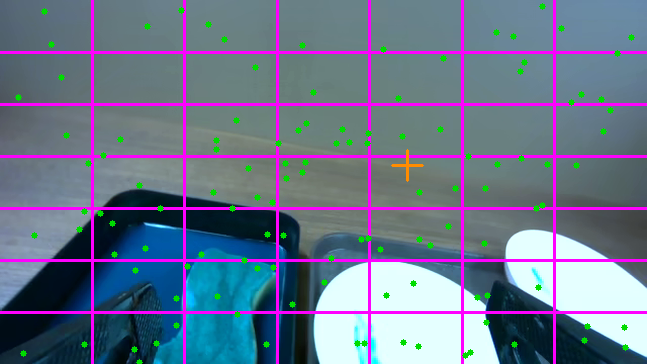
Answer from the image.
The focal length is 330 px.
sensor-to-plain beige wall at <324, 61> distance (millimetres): 543
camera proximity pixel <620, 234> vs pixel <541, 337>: pixel <541, 337>
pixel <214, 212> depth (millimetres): 338
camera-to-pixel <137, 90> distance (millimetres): 550
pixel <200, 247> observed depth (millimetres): 334
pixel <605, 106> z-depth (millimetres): 615
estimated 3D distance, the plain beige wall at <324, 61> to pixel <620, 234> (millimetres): 624
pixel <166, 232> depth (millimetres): 341
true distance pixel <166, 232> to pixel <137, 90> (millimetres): 331
